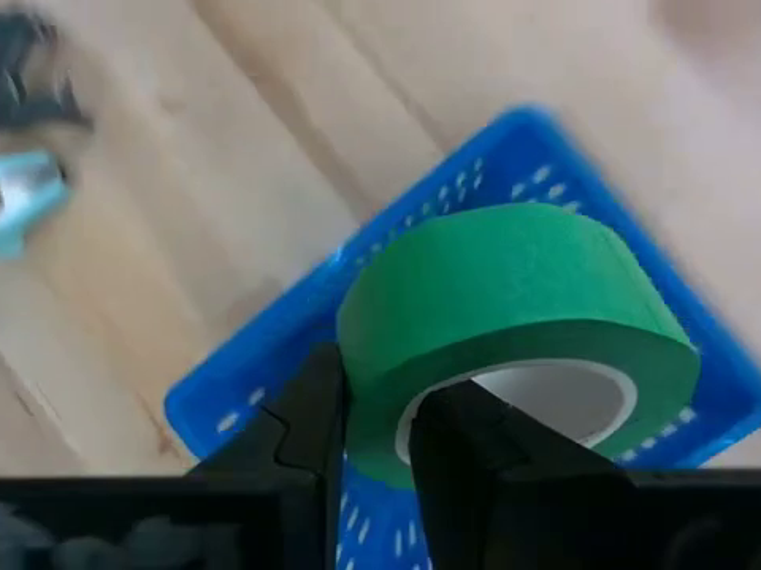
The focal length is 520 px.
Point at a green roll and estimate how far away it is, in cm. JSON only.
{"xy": [504, 300], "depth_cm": 7.8}
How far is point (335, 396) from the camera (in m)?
0.079
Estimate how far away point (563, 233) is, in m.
0.087
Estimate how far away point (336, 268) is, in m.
0.162
